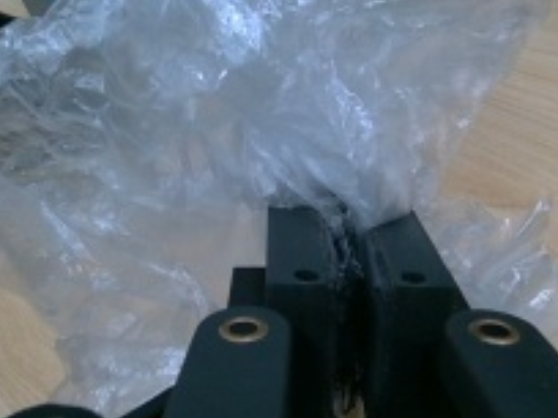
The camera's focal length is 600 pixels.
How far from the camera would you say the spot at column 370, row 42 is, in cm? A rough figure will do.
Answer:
roughly 11 centimeters
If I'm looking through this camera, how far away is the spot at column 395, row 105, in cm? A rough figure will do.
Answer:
roughly 11 centimeters
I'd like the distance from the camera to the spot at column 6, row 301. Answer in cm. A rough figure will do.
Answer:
roughly 22 centimeters
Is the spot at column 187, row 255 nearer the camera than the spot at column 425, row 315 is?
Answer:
no
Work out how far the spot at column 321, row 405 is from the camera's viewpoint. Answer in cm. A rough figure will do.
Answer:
roughly 8 centimeters
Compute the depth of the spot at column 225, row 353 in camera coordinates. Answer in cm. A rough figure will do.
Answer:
roughly 7 centimeters
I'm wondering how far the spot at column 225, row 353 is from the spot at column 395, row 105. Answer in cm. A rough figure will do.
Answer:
roughly 6 centimeters
